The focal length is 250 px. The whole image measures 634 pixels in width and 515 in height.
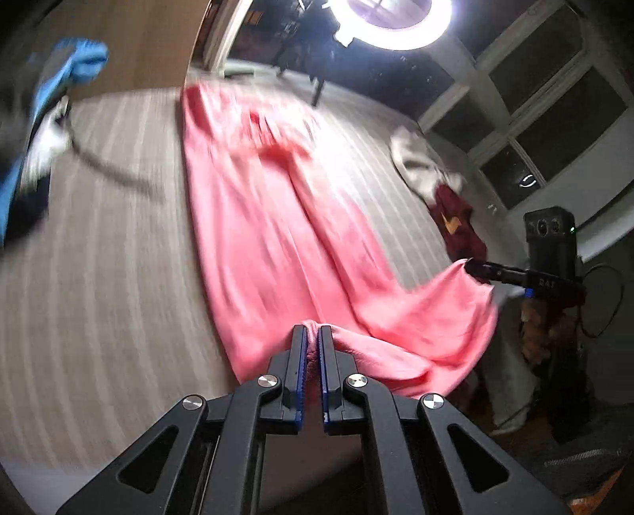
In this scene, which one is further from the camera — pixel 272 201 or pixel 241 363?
pixel 272 201

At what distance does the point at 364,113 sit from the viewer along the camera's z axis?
2.102ft

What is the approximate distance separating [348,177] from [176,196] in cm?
28.1

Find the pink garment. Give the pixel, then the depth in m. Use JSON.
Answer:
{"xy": [277, 244], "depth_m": 0.263}

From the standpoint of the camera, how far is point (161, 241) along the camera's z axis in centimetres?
20.8

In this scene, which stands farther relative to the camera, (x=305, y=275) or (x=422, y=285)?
(x=422, y=285)

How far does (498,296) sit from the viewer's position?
55.7 cm

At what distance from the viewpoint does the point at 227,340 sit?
0.626ft

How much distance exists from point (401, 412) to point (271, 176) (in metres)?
0.308

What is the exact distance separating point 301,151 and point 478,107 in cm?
104.1

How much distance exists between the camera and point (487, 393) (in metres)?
0.816

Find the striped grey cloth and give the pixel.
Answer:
(99, 276)

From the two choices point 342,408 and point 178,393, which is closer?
point 342,408

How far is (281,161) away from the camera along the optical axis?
337 mm

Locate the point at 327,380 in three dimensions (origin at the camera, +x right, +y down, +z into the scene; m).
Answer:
(0.004, 0.042, 0.077)

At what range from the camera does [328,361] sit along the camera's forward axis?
8.7cm

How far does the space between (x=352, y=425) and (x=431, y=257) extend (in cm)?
42.1

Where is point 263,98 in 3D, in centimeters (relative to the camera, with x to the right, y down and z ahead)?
(-11.0, -33.5, 43.0)

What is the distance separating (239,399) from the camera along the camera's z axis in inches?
2.50
